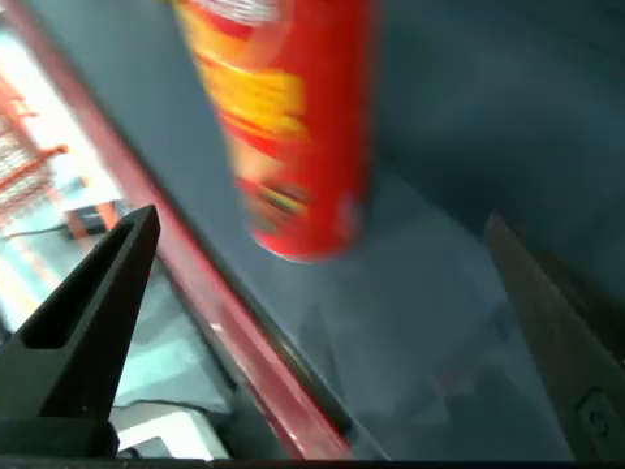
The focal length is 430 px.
Tell me the distance from the viewpoint to pixel (246,345). Reply in plain English. Answer: Depth: 25.3 cm.
Compute the depth of pixel (366,427) in camera coordinates. Reply in plain English. Answer: Depth: 21.2 cm.
Camera-to-pixel (198,381) range? Reply in plain English. Answer: I'd estimate 105.4 cm.
